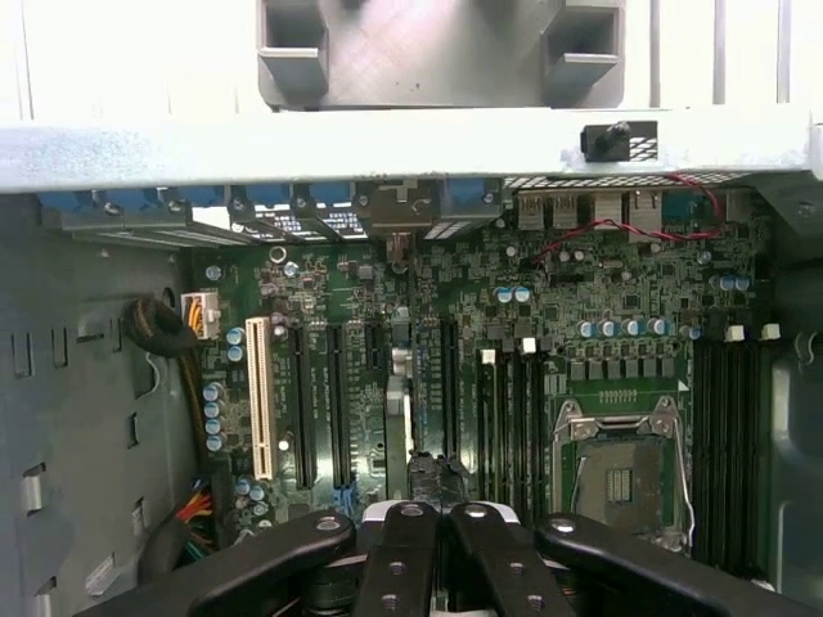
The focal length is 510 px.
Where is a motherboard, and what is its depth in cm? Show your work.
Pixel: (530, 365)
Opposite edges: (203, 378), (705, 369)
Apparent size = sqrt((705 - 203)**2 + (378 - 369)**2) = 502 px
Actual size ~ 28.0 cm
Depth = focal length * actual size / apparent size = 510 * 28.0 / 502 = 28.4 cm
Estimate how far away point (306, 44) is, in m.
0.264
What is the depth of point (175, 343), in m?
0.220
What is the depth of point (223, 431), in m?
0.275
